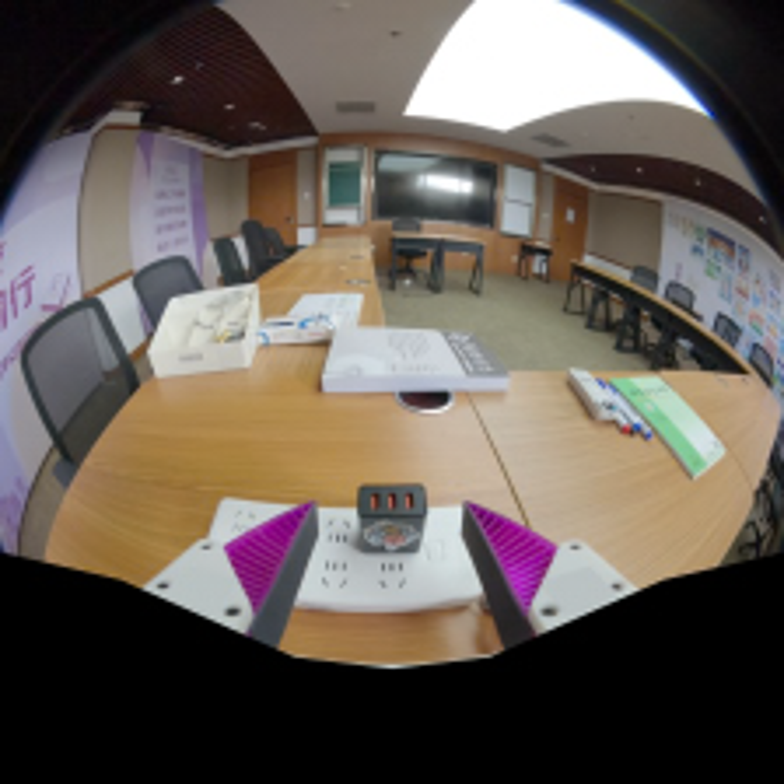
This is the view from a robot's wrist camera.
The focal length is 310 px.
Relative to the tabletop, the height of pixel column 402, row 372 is 2.7cm.
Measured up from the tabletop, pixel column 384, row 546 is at 4.2cm.
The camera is 24.4cm above the tabletop.
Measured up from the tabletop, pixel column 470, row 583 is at 3.0cm.
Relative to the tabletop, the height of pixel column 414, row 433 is 0.0cm.
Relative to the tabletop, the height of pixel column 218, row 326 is 6.9cm.
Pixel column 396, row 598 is 2.9cm above the tabletop.
